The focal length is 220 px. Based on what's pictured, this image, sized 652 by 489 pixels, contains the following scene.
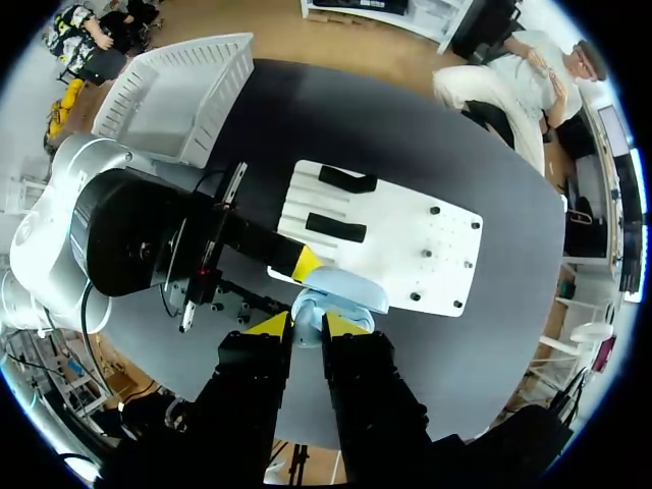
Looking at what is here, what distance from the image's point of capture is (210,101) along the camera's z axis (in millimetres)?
216

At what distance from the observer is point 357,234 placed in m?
0.236

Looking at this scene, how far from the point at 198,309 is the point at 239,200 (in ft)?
0.582

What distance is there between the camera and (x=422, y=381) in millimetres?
265

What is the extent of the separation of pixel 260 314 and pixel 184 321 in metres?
0.066

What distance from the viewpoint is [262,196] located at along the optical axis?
0.281 m

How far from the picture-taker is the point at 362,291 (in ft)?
0.345

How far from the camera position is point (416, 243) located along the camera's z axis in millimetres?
266

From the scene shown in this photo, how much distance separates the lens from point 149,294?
286 mm

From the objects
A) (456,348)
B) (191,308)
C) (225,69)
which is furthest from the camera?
(456,348)

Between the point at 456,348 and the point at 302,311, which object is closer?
the point at 302,311

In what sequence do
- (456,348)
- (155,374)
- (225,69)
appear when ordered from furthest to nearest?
(155,374)
(456,348)
(225,69)

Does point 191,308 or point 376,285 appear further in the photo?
point 191,308

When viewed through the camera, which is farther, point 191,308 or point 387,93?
point 387,93

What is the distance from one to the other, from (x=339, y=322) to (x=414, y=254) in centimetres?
20.8

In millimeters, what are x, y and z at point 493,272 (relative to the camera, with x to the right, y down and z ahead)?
(300, 59, 265)

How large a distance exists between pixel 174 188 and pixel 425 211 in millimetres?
284

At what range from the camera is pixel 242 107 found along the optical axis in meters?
0.286

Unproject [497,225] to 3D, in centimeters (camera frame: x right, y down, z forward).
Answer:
(31.0, -2.0, 26.7)

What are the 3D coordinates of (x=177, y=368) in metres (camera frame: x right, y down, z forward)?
(-0.250, 0.240, 0.283)

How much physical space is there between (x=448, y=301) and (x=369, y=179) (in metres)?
0.210

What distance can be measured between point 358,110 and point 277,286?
281 mm

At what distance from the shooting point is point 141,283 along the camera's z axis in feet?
0.314
